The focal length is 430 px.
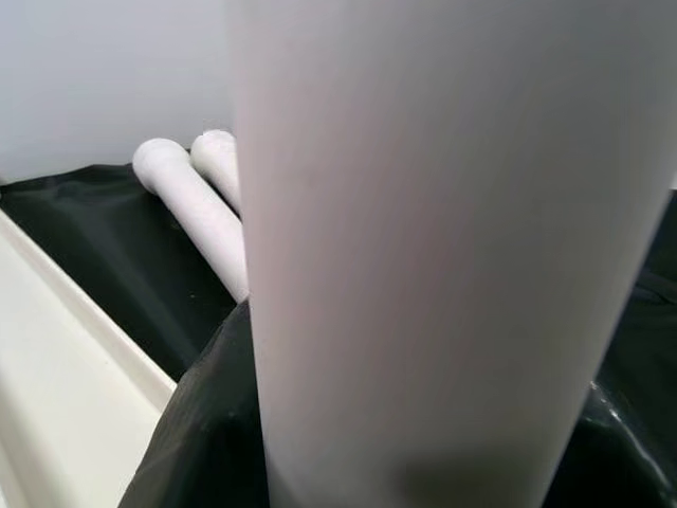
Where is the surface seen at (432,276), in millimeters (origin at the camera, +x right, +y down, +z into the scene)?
(10, 3, 49)

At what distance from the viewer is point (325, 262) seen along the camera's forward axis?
2.00 inches

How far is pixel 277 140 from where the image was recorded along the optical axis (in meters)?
0.049

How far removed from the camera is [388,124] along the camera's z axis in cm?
4.3

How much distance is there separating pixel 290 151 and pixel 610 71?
0.107 feet

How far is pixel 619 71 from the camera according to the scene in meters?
0.041

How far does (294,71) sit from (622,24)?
0.101ft

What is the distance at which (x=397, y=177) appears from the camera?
0.147ft

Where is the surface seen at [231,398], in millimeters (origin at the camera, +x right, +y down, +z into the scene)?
(-14, 20, 57)

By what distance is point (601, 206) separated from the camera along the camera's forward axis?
0.046 m

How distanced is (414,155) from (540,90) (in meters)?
0.013

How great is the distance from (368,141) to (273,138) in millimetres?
12

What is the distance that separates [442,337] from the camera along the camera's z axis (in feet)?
0.171

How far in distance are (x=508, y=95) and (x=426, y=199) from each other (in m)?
0.012

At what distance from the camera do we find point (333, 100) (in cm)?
4.3

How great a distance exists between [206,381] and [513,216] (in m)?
0.045

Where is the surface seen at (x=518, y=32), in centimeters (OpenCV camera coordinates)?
(1.6, -2.0, 3.9)

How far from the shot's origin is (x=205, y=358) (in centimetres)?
6.6
